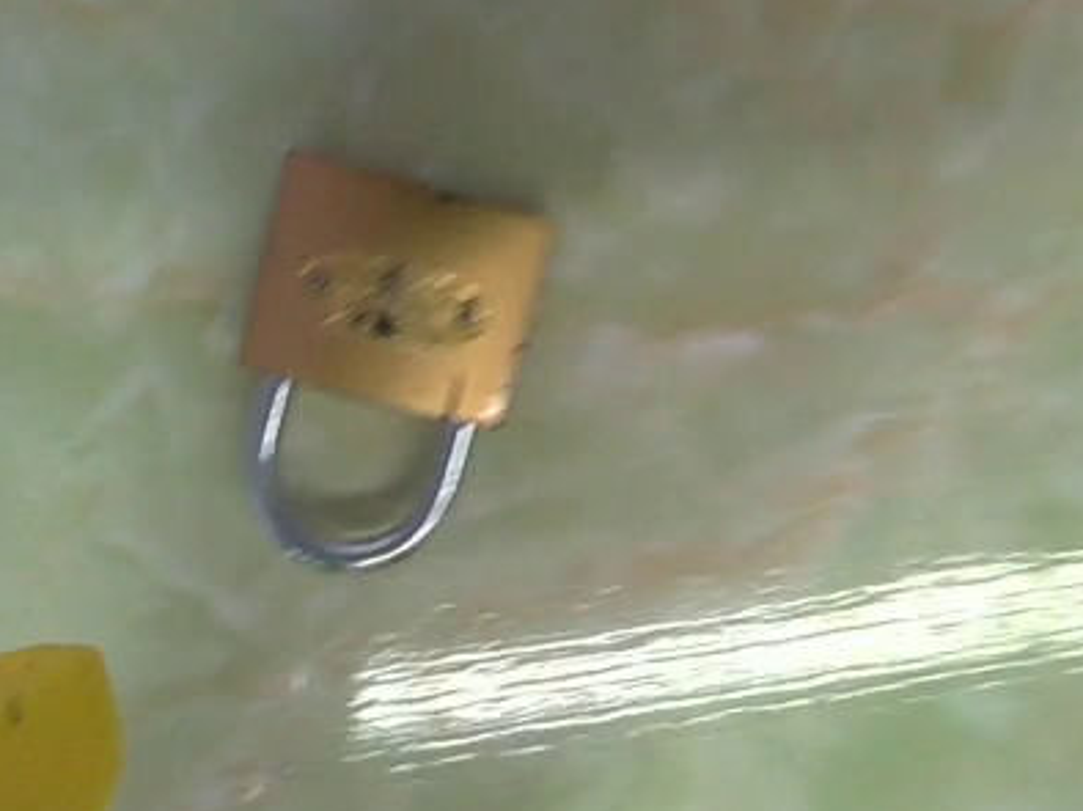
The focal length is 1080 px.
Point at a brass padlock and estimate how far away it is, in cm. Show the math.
Location: (397, 287)
Edges: (328, 564), (422, 185)
Span in pixels = √((422 - 328)² + (564 - 185)²) = 390 px
Physical span ≈ 7.3 cm
Distance = focal length × physical span / span in pixels = 1080 × 7.3 / 390 = 20.2 cm
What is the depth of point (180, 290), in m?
0.20
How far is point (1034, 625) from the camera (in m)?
0.23
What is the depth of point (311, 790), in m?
0.21
